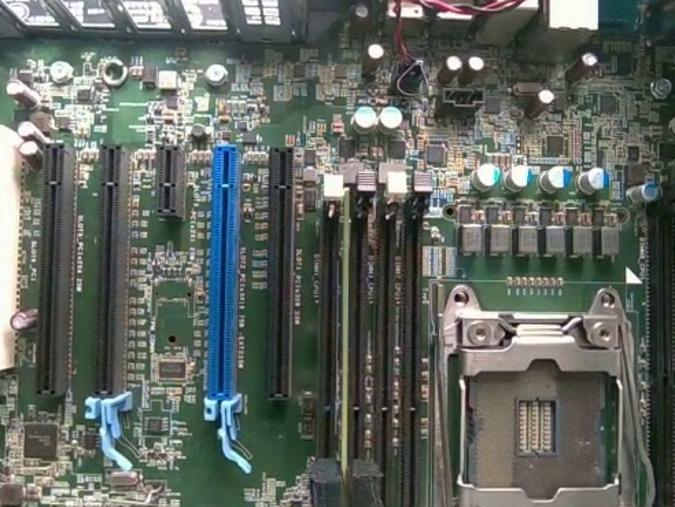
Input: Estimate the distance from the camera to the motherboard at [166, 319]. No need to be exact.
Output: 20 centimeters
Input: Let me know the depth of the processor socket at [535, 414]. No need to be exact.
Output: 20 centimeters
Input: What is the true 3D distance from the surface at [150, 500] to the motherboard at [166, 319]? No need to be exact.
Output: 7 centimeters
